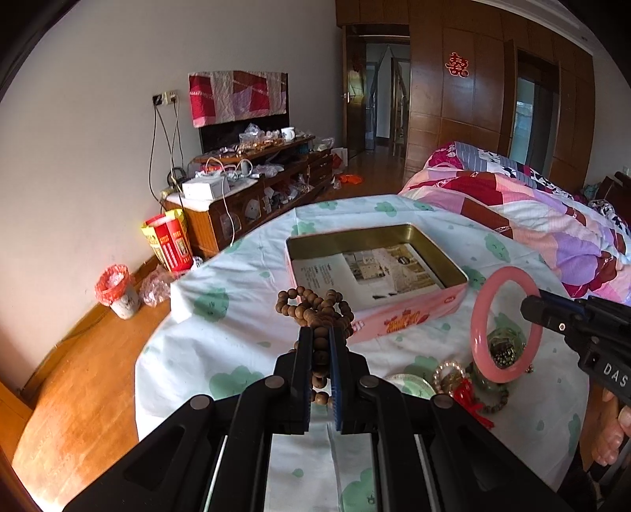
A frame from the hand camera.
Operator: Which object has the greater depth, the spot at pixel (170, 261) or the spot at pixel (360, 154)?
a: the spot at pixel (170, 261) b: the spot at pixel (360, 154)
Robot: b
Operator: Which one is farther, camera-wise: the spot at pixel (493, 297) or the cloud-print cloth near (237, 284)?
a: the spot at pixel (493, 297) b: the cloud-print cloth near (237, 284)
Robot: b
Operator: Please determine whether the spot at pixel (128, 316) is closer to the camera than the spot at pixel (217, 258).
a: No b: Yes
Robot: a
Operator: Is the spot at pixel (321, 115) more distant from the camera than 40 inches?
a: No b: Yes
Robot: b
Operator: What's the z-distance of the spot at pixel (413, 130) from the camera?
a: 352.8 inches b: 100.0 inches c: 187.8 inches d: 662.8 inches
Robot: b
